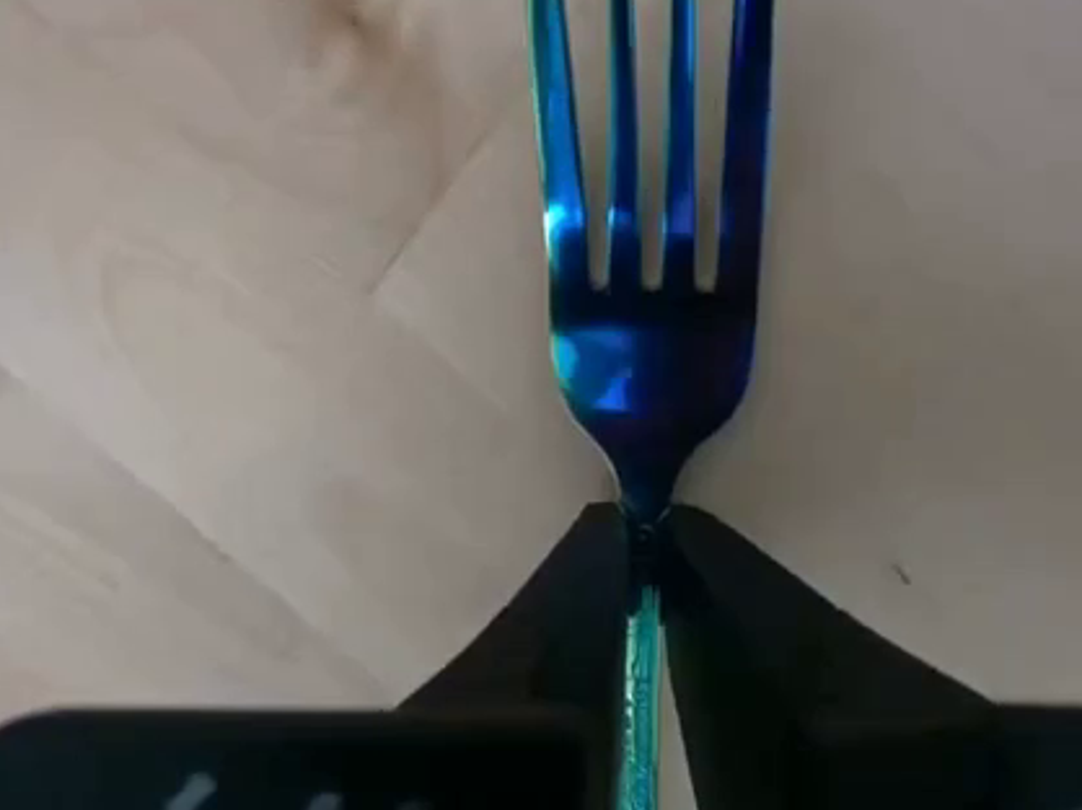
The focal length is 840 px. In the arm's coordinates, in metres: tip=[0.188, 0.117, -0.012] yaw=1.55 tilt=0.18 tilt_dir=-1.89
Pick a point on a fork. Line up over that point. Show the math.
Fork: at (656, 340)
Where the gripper would land: (632, 532)
Gap right in the image ≈ 0.002 m
Gap up in the image ≈ 0.028 m
Image right, in the arm's axes = (cos(yaw), sin(yaw)) = (cos(1.55), sin(1.55)) = (0.021, 1.000)
Image up, in the arm's axes = (-sin(yaw), cos(yaw)) = (-1.000, 0.021)
Move = gap right × image right + gap up × image up = 0.002 × (0.021, 1.000) + 0.028 × (-1.000, 0.021) = (-0.028, 0.003) m
New position = tip + move = (0.188, 0.117) + (-0.028, 0.003) = (0.160, 0.120) m
Length of the move = √((-0.028)² + 0.003²) = 0.028 m
Lined up before moving (within 0.02 m)? 0.028 ≥ 0.02, so no
